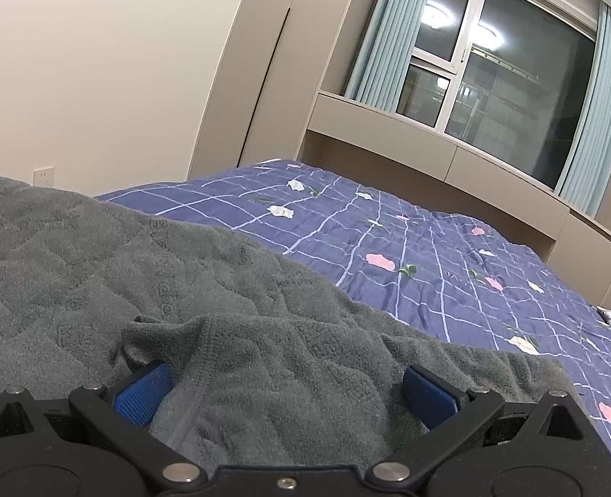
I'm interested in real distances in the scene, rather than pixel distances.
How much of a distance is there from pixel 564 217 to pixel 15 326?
6.433 feet

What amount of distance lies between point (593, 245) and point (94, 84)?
2313 mm

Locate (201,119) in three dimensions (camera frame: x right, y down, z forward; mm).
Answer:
(-534, -686, 1738)

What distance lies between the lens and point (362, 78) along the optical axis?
6.304ft

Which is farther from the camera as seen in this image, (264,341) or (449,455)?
(264,341)

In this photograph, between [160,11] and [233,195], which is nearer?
[233,195]

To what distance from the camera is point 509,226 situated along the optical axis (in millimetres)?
1635

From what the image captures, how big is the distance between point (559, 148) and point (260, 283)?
2698 mm

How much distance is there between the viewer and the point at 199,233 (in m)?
0.253

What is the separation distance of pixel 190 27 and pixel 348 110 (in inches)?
32.58

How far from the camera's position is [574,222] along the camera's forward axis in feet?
4.697

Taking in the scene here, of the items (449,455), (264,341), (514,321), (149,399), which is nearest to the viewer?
(449,455)

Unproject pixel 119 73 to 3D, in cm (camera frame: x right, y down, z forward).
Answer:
(-66.5, -65.9, 107.1)

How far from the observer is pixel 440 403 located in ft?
0.333

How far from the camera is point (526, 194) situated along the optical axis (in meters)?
1.479

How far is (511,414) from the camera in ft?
0.254

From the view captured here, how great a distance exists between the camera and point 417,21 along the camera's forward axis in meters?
1.759

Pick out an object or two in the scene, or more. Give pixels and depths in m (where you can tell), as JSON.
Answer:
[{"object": "grey fleece pants", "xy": [90, 268], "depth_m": 0.187}, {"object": "bed", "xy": [450, 259]}]
